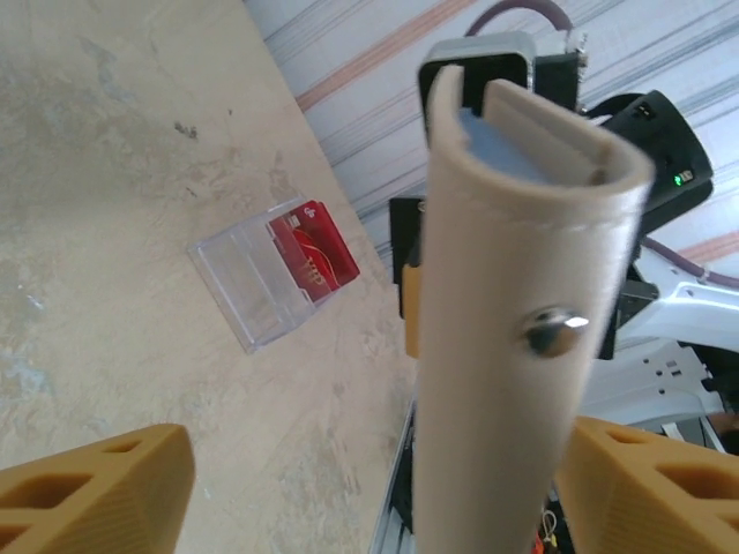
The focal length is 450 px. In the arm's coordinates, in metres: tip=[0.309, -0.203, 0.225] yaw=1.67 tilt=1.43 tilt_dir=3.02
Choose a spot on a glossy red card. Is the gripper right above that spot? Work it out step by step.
Glossy red card: at (318, 257)
Going straight down, the gripper lands: left of the image
Offset right in the image ~ 0.133 m
Offset up in the image ~ 0.300 m
Image right, in the arm's axes = (cos(yaw), sin(yaw)) = (cos(1.67), sin(1.67)) = (-0.099, 0.995)
Image up, in the arm's axes = (-sin(yaw), cos(yaw)) = (-0.995, -0.099)
Move = offset right * image right + offset up * image up = 0.133 * (-0.099, 0.995) + 0.300 * (-0.995, -0.099) = (-0.312, 0.103) m
Goal = tip + move = (0.309, -0.203) + (-0.312, 0.103) = (-0.003, -0.100) m
Distance to move = sqrt((-0.312)**2 + 0.103**2) = 0.329 m
Lined up (within 0.02 m)? 0.329 >= 0.02, so no
